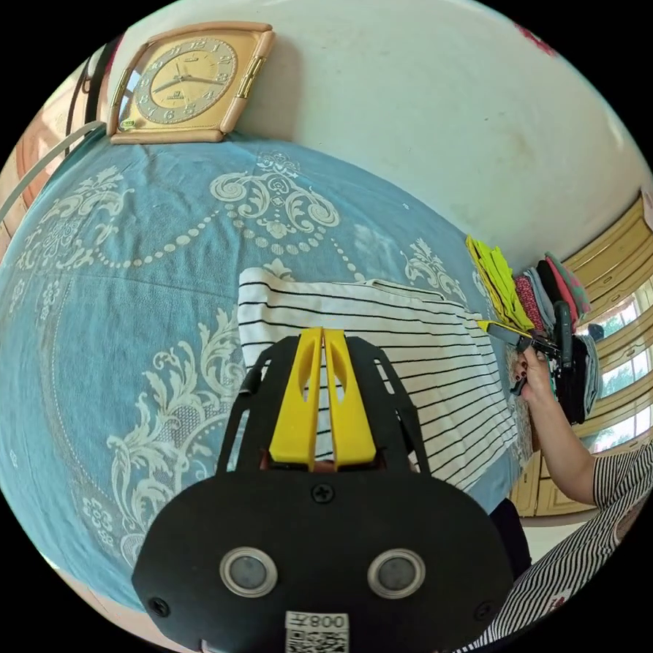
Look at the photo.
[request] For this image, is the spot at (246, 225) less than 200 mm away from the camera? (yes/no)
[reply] No.
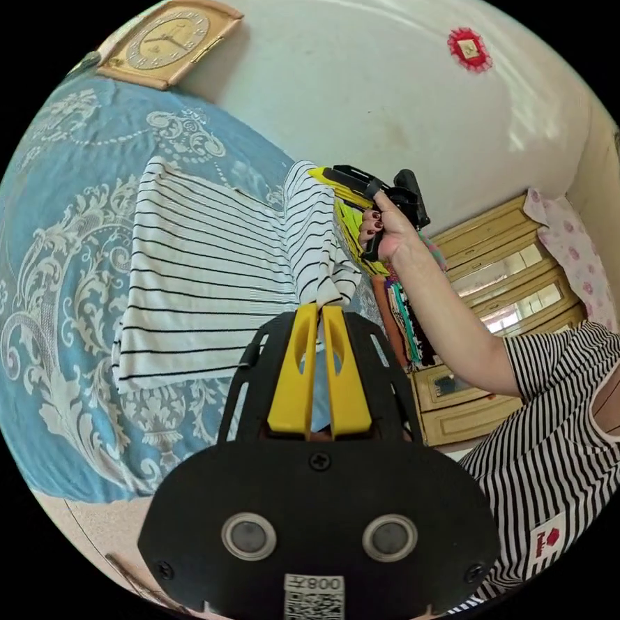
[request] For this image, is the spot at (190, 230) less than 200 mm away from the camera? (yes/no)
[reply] No.
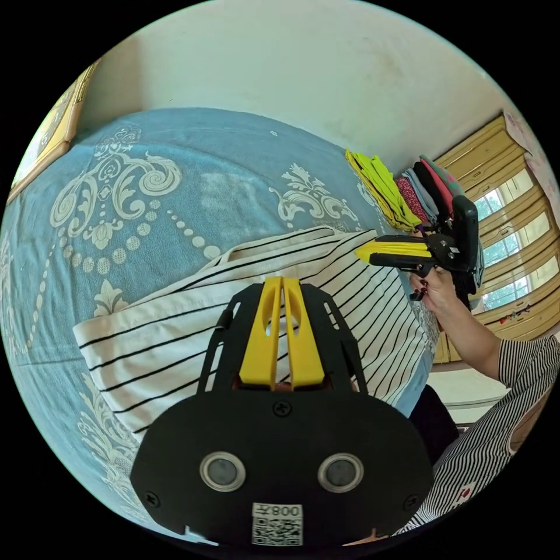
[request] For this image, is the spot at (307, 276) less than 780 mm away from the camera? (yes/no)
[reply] Yes.
